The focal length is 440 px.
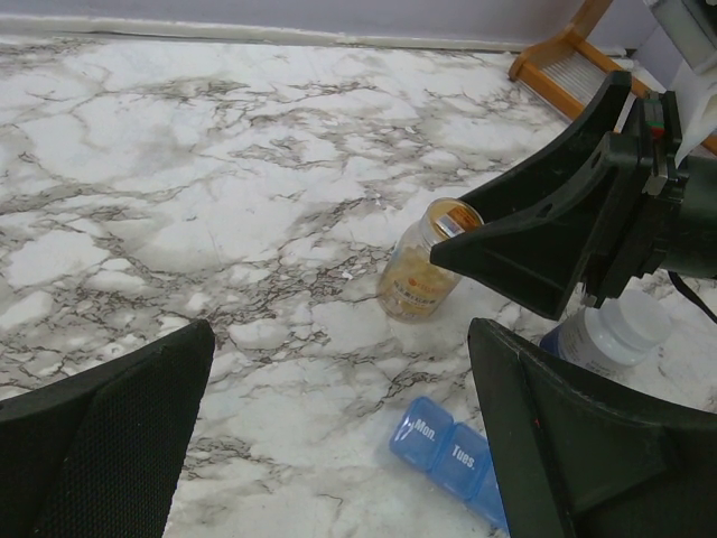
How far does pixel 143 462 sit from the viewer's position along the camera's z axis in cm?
10.0

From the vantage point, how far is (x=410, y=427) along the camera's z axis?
0.268 m

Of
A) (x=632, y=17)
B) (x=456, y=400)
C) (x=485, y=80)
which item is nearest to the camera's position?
(x=456, y=400)

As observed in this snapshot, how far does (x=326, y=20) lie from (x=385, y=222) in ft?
0.995

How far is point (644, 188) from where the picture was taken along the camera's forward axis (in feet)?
0.579

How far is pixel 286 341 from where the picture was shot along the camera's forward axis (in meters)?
0.302

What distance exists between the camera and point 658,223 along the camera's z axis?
0.187 m

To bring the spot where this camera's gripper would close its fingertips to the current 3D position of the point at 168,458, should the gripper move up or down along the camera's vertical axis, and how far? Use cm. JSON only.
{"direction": "down", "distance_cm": 2.9}

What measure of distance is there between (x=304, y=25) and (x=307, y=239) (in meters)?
0.317

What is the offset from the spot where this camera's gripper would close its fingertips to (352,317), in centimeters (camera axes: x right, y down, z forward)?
(0.0, 1.3, 17.6)

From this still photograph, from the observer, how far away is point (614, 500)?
0.221ft

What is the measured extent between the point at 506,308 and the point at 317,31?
1.309ft

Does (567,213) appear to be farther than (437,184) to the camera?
No

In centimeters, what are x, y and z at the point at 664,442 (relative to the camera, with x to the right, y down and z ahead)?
(3.9, 2.1, 5.6)

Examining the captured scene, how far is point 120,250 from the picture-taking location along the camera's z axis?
0.306 metres

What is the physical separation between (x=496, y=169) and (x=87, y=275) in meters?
0.387

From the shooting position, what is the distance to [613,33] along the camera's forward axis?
703mm

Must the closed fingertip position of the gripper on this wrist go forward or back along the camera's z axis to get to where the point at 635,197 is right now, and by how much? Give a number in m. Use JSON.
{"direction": "forward", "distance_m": 0.028}

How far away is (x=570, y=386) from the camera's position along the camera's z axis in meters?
0.087

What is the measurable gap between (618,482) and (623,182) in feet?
0.475

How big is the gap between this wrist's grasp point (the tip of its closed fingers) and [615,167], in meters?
0.127

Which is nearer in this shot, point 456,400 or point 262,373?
point 262,373

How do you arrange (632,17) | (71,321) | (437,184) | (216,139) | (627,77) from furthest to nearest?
(632,17) → (437,184) → (216,139) → (71,321) → (627,77)

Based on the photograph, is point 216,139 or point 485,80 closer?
point 216,139

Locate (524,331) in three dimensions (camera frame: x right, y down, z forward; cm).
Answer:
(13.3, 4.6, 36.0)

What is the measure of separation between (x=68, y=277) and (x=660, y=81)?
878 millimetres

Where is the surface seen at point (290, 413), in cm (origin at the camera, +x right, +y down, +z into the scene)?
(-4.6, 8.7, 27.7)
